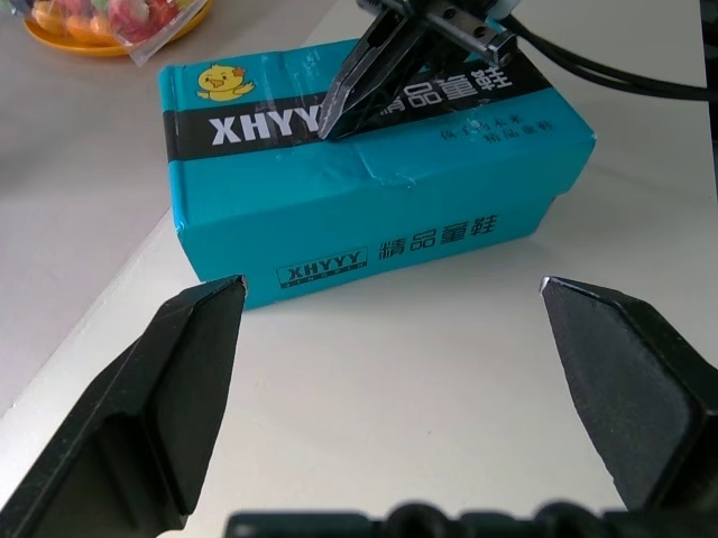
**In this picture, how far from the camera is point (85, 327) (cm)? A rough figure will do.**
around 27 centimetres

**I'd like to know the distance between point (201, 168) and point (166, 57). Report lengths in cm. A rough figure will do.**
around 26 centimetres

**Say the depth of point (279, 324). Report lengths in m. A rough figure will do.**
around 0.26 metres

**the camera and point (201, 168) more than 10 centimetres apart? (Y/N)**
Y

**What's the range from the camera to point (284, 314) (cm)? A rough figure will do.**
around 26 centimetres

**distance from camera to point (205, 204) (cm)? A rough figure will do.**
around 20 centimetres

